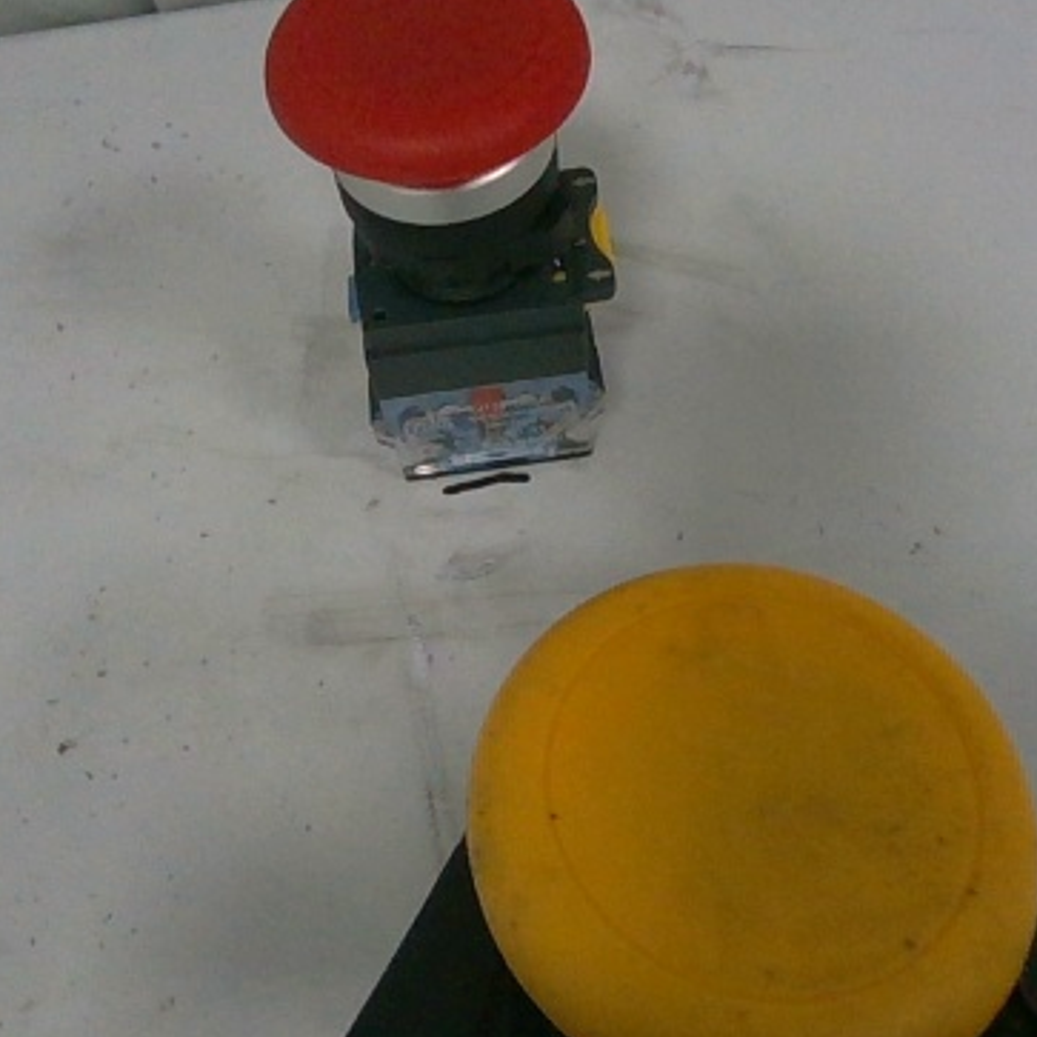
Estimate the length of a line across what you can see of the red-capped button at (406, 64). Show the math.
Actual span ~ 3.7 cm
Edges: (267, 64), (587, 64)
Span in pixels = 587 - 267 = 320 px
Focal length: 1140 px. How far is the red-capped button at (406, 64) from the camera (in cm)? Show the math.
Distance = focal length * actual span / span in pixels = 1140 * 3.7 / 320 = 13.2 cm
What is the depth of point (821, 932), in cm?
6.6
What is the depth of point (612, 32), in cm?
23.7
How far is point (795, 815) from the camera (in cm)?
7.1
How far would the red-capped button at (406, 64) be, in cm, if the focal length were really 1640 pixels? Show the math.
Distance = focal length * actual span / span in pixels = 1640 * 3.7 / 320 = 19.0 cm
